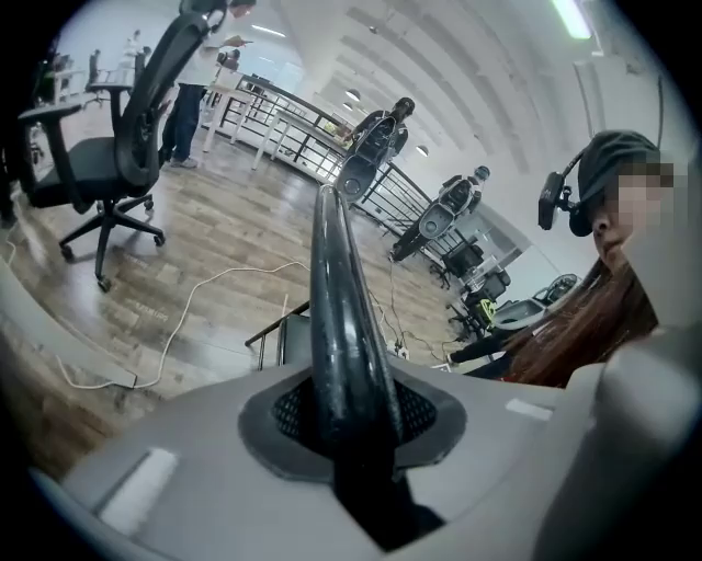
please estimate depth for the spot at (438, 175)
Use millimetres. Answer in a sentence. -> The spot at (438, 175) is at a depth of 4764 mm.
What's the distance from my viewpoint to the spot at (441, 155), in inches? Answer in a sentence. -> The distance between the lens and the spot at (441, 155) is 177.9 in.
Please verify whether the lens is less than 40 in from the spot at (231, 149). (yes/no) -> No
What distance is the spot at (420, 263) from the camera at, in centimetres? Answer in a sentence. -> The distance between the lens and the spot at (420, 263) is 318.0 cm.
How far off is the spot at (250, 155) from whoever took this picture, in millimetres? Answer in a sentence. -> In this image, the depth of the spot at (250, 155) is roughly 1781 mm.
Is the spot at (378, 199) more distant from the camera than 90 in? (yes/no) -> Yes
